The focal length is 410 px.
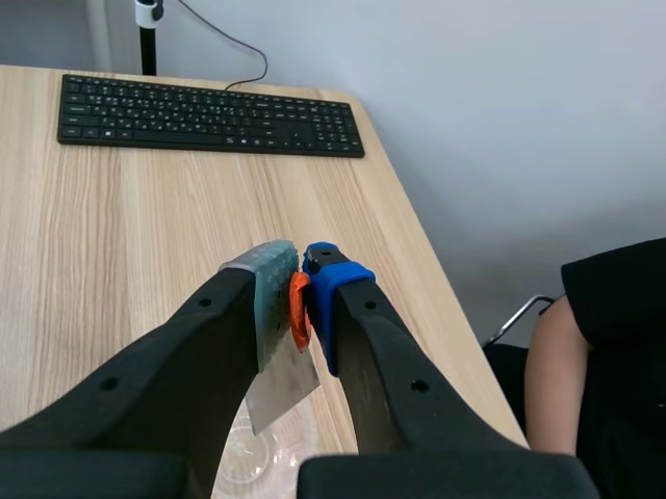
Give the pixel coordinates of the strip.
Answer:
[281, 389]

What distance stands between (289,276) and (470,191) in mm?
713

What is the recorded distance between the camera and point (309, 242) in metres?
0.524

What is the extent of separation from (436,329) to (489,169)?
0.357 meters

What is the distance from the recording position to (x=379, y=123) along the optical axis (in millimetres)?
747

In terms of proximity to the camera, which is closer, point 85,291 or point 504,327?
point 85,291

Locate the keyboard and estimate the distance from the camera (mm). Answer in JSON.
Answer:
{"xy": [209, 115], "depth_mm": 573}

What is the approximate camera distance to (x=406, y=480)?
4.3 centimetres

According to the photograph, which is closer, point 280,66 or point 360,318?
point 360,318

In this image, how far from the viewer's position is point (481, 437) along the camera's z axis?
57 mm

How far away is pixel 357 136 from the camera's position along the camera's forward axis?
2.144 feet

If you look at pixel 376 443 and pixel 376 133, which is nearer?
pixel 376 443

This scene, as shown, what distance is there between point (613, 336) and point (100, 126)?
745 millimetres

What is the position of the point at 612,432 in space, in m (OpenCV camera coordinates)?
(0.367, 0.250, 0.540)

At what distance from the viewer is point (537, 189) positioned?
2.359 feet

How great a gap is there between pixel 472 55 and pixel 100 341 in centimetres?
62.0

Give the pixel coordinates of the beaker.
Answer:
(260, 457)

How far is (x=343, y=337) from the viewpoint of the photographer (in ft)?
0.315

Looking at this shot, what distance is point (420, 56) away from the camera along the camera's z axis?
0.644 m

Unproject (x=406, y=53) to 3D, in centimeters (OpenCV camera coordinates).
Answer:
(10.8, -31.2, 65.0)
